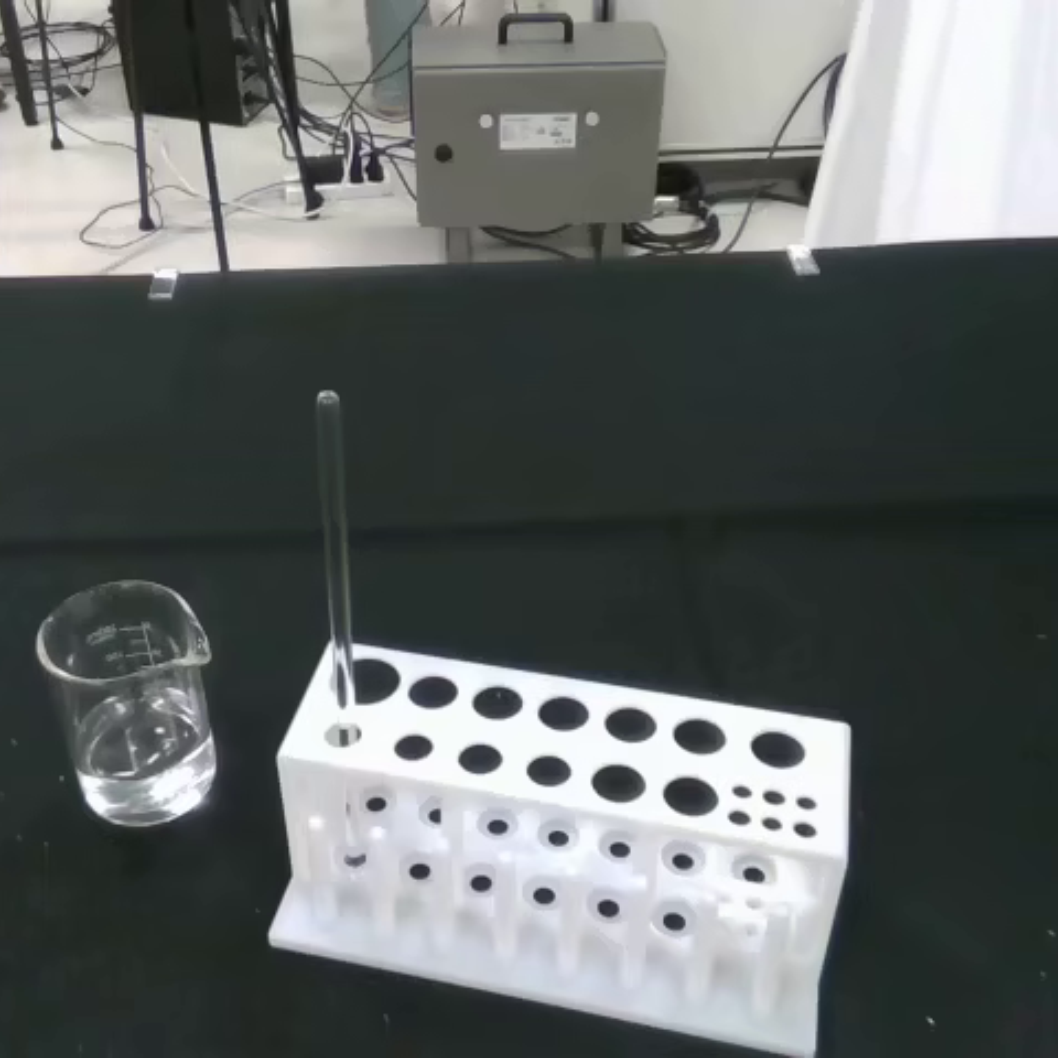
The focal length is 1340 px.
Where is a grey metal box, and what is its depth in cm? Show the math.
Position in the image: (541, 122)
Edge pixels: (415, 129), (660, 123)
Span in the image = sqrt((660 - 415)**2 + (129 - 123)**2) = 245 px
Physical span ~ 43.8 cm
Depth = focal length * physical span / span in the image = 1340 * 43.8 / 245 = 239.6 cm
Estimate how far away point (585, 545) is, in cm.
79.5
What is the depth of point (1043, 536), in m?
0.80
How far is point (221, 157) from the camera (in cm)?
304.5
